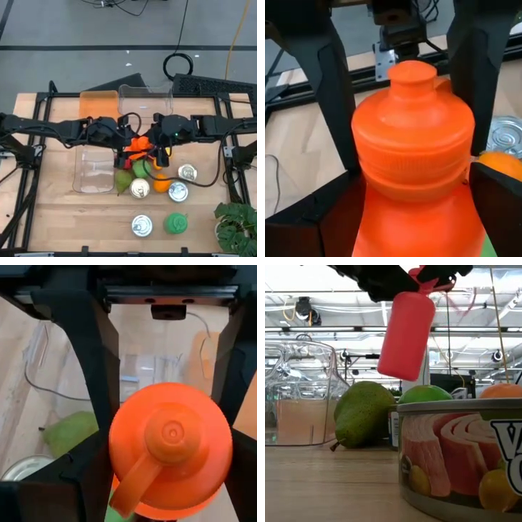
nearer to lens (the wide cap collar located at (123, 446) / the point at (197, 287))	the wide cap collar located at (123, 446)
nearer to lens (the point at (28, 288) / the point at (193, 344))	the point at (28, 288)
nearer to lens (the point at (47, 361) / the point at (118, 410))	the point at (118, 410)
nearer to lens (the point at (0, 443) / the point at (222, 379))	the point at (222, 379)
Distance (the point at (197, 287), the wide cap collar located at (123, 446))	8.3 centimetres
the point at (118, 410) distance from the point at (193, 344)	42.7 centimetres
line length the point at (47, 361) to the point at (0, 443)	16.2 centimetres
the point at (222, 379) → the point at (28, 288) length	10.1 centimetres
